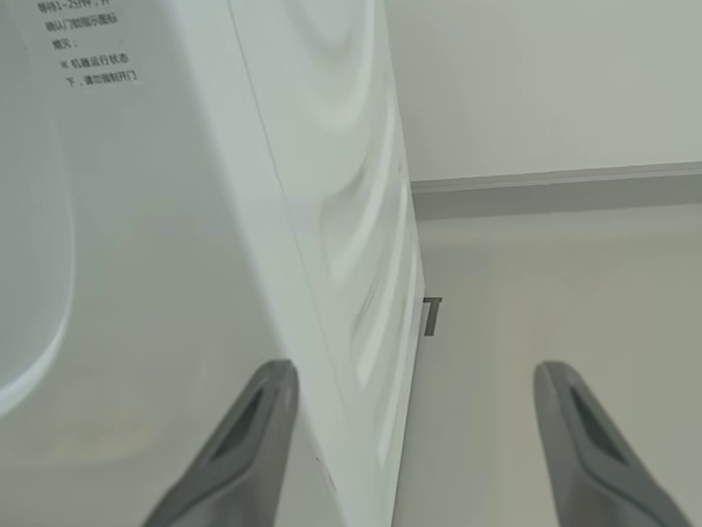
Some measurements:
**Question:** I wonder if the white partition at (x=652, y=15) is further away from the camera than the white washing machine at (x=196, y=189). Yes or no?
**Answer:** Yes.

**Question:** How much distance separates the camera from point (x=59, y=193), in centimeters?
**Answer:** 27.9 centimeters.

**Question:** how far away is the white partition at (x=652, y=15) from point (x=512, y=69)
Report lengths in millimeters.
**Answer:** 179 millimeters.

